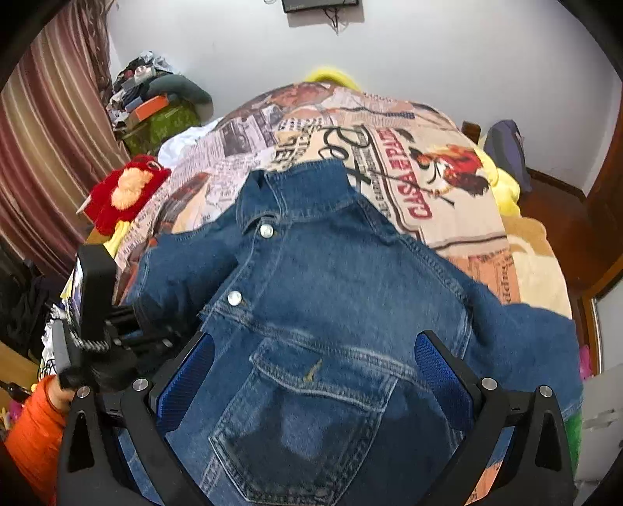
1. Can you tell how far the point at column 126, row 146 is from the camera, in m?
Approximately 1.209 metres.
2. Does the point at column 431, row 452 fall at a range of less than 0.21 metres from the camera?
Yep.
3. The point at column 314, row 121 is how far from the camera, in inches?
Approximately 20.4 inches.
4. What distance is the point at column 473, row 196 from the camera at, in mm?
Approximately 318 millimetres.
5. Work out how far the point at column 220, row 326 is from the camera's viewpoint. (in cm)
Approximately 24.1 centimetres.
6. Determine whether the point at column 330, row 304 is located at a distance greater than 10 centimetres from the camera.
Yep.
